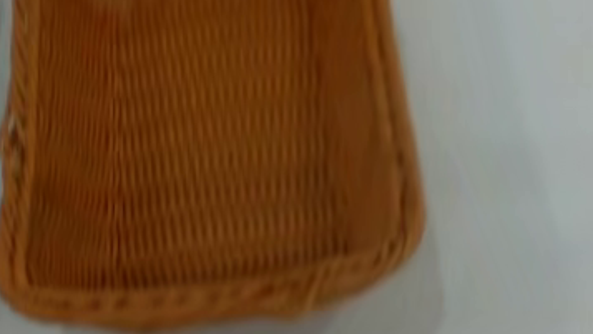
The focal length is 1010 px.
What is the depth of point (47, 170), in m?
0.505
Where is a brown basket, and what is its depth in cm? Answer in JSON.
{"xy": [210, 157], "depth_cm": 55.7}
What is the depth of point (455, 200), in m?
0.525
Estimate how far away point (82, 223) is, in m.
0.529
